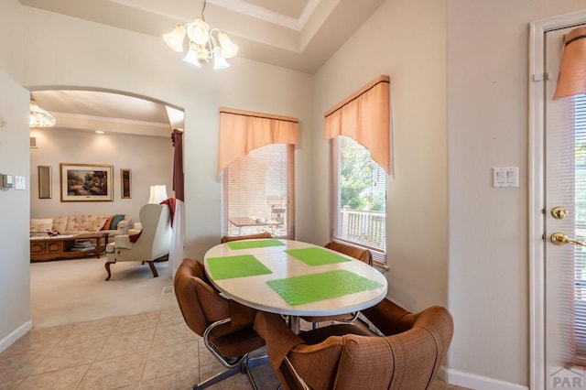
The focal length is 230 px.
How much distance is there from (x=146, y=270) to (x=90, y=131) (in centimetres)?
379

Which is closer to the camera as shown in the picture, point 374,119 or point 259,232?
point 374,119

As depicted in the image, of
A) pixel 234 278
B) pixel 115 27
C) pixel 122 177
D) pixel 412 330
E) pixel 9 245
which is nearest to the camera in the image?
pixel 412 330

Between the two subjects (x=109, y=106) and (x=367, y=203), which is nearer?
(x=367, y=203)

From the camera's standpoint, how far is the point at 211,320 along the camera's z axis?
116 centimetres

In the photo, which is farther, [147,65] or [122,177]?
[122,177]

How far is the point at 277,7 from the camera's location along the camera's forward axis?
232 cm

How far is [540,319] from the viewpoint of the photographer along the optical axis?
129 centimetres

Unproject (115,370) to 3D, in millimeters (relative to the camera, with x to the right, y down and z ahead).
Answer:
(-1198, 1186, 1555)

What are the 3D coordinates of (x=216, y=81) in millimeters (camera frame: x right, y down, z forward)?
(-849, -1256, 2553)

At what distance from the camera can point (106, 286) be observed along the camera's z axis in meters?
3.14

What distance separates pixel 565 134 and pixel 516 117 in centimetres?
23

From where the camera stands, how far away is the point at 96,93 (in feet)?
12.6

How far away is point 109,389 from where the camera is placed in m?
1.39

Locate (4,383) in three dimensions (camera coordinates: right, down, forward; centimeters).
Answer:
(-180, 117, 143)

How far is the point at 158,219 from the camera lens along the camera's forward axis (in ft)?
11.5

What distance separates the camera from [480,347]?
1397 mm

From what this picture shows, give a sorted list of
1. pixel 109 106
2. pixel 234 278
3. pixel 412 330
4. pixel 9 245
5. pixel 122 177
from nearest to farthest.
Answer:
pixel 412 330, pixel 234 278, pixel 9 245, pixel 109 106, pixel 122 177

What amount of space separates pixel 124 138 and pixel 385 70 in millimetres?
6169

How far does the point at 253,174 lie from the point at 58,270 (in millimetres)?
3828

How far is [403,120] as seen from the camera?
68.9 inches

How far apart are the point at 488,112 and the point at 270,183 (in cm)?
211

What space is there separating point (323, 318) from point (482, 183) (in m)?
1.24
